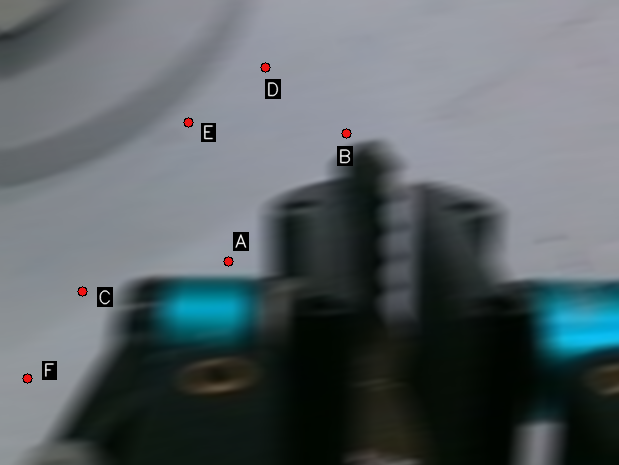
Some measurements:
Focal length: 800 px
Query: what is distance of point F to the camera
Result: Roughly 0.189 meters from the viewpoint.
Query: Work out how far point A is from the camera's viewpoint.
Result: Roughly 0.204 meters from the viewpoint.
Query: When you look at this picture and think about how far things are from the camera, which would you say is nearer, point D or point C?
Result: point C
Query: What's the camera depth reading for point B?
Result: Around 0.224 meters.
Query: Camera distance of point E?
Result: Point E sits about 0.227 meters away.
